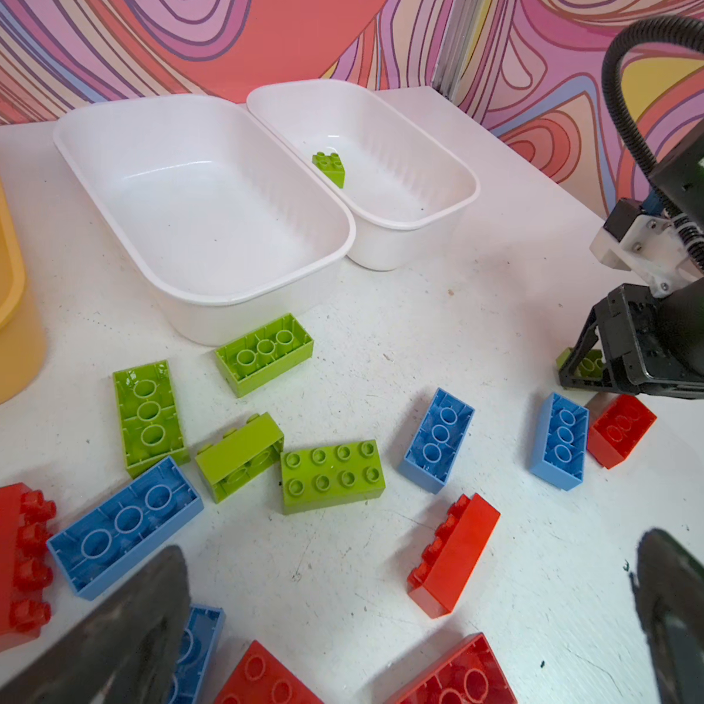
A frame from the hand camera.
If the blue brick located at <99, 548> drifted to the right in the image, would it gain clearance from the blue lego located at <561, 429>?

No

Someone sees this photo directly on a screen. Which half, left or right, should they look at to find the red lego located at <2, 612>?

Left

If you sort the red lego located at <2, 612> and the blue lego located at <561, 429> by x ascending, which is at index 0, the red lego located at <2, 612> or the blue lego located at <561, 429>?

The red lego

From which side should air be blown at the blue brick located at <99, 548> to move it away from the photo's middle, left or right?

Right

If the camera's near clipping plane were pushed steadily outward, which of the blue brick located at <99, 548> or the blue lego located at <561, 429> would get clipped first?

The blue brick

